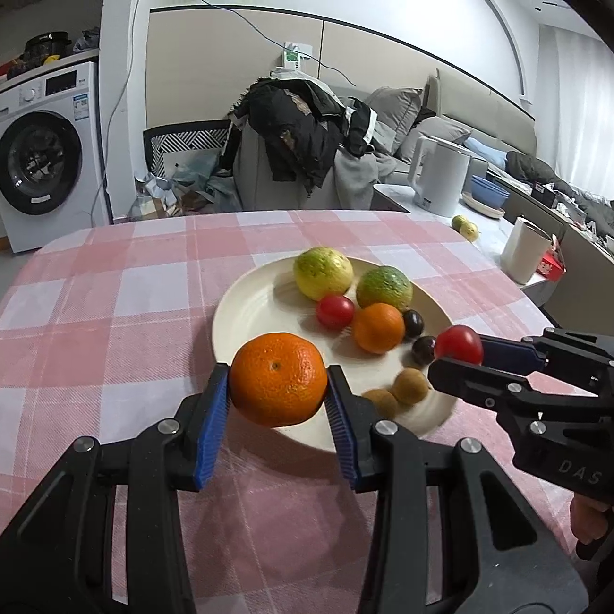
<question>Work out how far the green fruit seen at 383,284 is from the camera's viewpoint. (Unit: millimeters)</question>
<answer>225 millimeters</answer>
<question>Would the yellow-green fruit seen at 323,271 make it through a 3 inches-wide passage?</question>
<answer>Yes</answer>
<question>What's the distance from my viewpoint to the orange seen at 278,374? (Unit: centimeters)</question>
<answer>10.8 centimeters</answer>
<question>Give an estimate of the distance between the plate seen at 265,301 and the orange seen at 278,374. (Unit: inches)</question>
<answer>6.0 inches</answer>
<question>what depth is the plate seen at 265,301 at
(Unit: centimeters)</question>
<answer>25.8 centimeters</answer>
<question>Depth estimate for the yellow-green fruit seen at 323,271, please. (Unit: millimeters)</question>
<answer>237 millimeters</answer>
